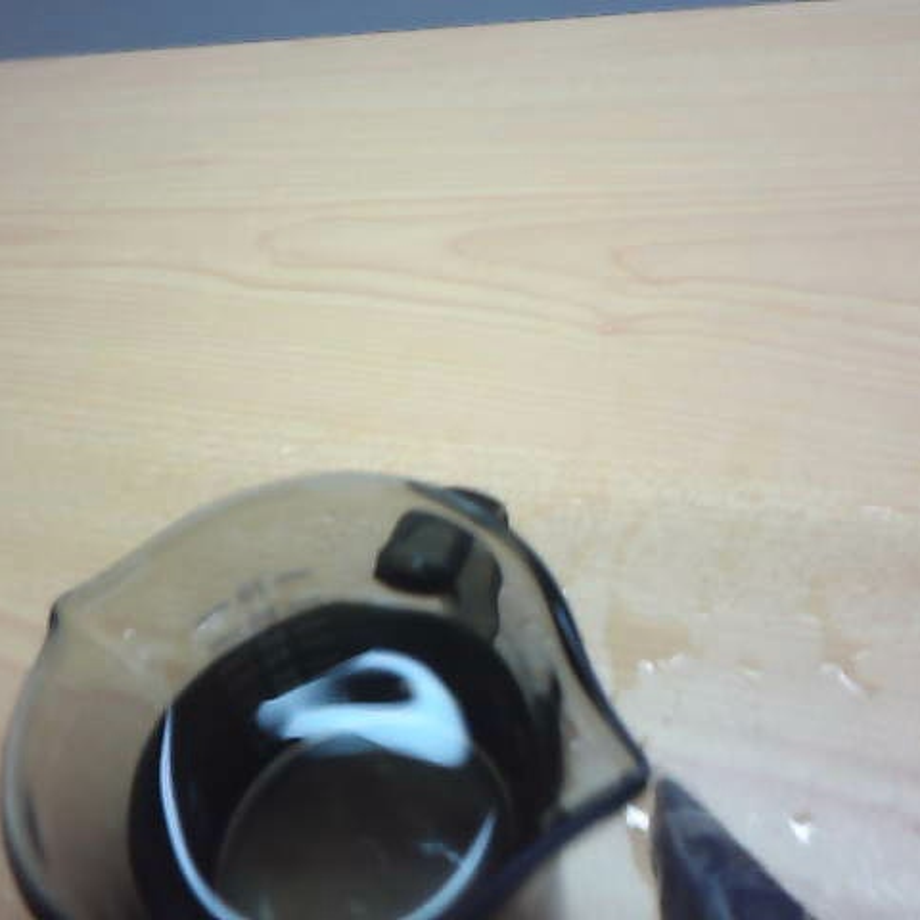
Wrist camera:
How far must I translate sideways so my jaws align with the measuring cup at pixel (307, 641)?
3 mm left
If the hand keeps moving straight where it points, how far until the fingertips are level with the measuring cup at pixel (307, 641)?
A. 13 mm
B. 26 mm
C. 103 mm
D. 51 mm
B
